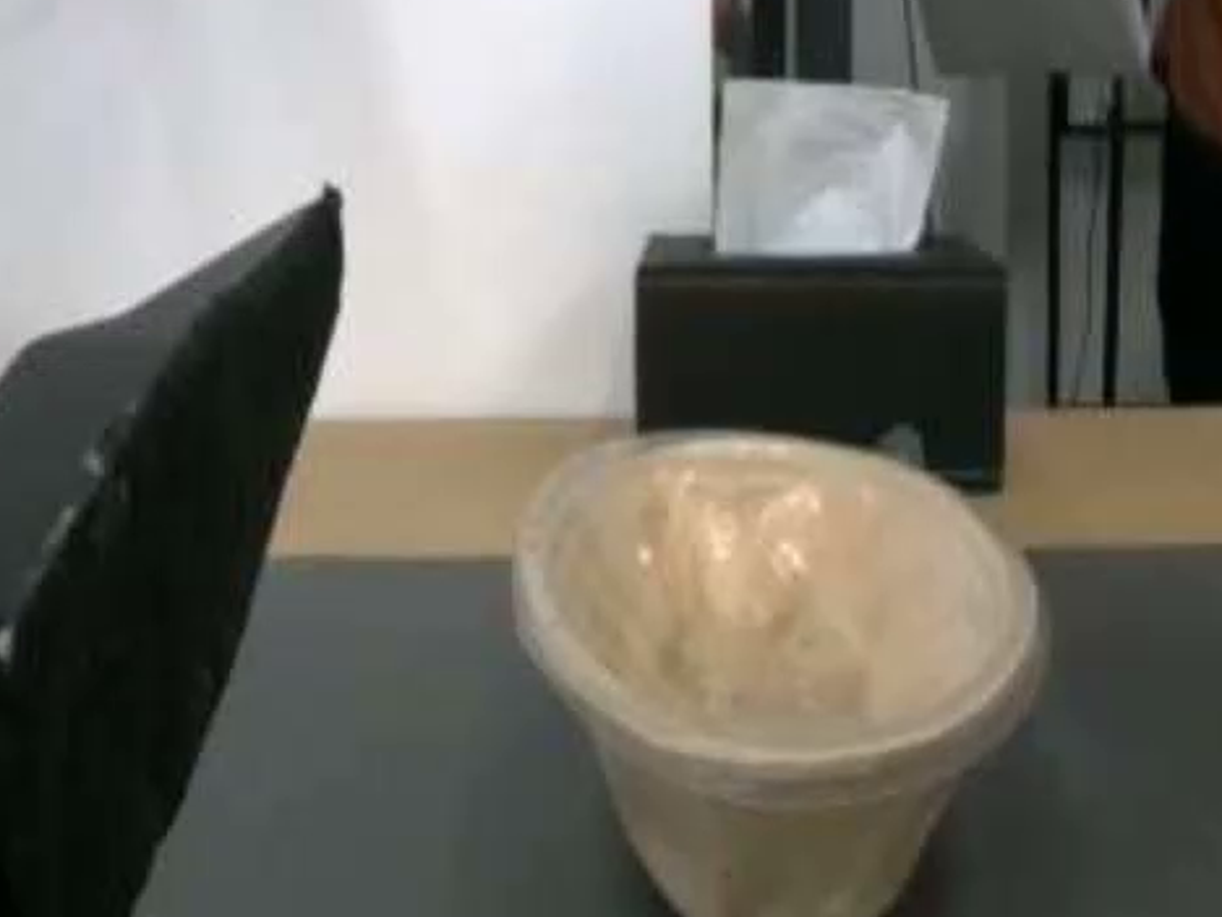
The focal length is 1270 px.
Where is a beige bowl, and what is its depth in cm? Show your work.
Position in the image: (787, 633)
Endpoints: (574, 460), (936, 822)
Size in pixels = sqrt((936 - 574)^2 + (822 - 460)^2) = 512 px
Actual size: about 15.9 cm
Distance from the camera = focal length * actual size / size in pixels = 1270 * 15.9 / 512 = 39.4 cm
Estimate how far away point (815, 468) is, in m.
0.47
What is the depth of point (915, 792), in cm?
29.8
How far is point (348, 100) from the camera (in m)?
0.82
